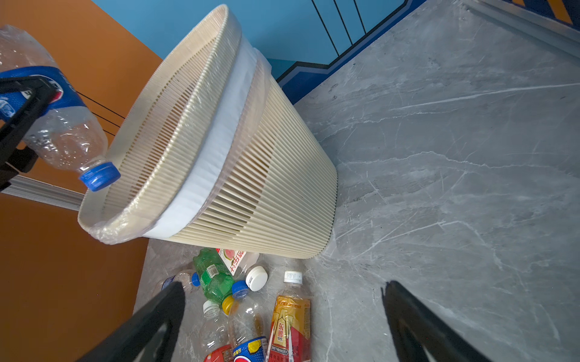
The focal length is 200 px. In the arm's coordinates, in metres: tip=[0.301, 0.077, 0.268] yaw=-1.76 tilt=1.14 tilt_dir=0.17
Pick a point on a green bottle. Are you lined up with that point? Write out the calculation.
Green bottle: at (216, 281)
Going straight down, the gripper lands at: (398, 301)
Error right in the picture ≈ -0.317 m
Error up in the picture ≈ 0.038 m
Picture right, in the arm's axes = (cos(yaw), sin(yaw)) = (cos(-1.76), sin(-1.76)) = (-0.188, -0.982)
Picture up, in the arm's axes = (-sin(yaw), cos(yaw)) = (0.982, -0.188)
Move = error right × picture right + error up × picture up = -0.317 × (-0.188, -0.982) + 0.038 × (0.982, -0.188) = (0.097, 0.304) m
New position = tip + move = (0.301, 0.077) + (0.097, 0.304) = (0.398, 0.381) m
Length of the move = √(0.097² + 0.304²) = 0.319 m
Lined up (within 0.02 m)? 0.319 ≥ 0.02, so no
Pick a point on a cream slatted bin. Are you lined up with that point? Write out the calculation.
Cream slatted bin: at (216, 154)
Going straight down, the gripper lands at: (398, 301)
Error right in the picture ≈ -0.058 m
Error up in the picture ≈ 0.095 m
Picture right, in the arm's axes = (cos(yaw), sin(yaw)) = (cos(-1.76), sin(-1.76)) = (-0.188, -0.982)
Picture up, in the arm's axes = (-sin(yaw), cos(yaw)) = (0.982, -0.188)
Move = error right × picture right + error up × picture up = -0.058 × (-0.188, -0.982) + 0.095 × (0.982, -0.188) = (0.104, 0.039) m
New position = tip + move = (0.301, 0.077) + (0.104, 0.039) = (0.405, 0.116) m
Length of the move = √(0.104² + 0.039²) = 0.111 m
Lined up (within 0.02 m)? 0.111 ≥ 0.02, so no
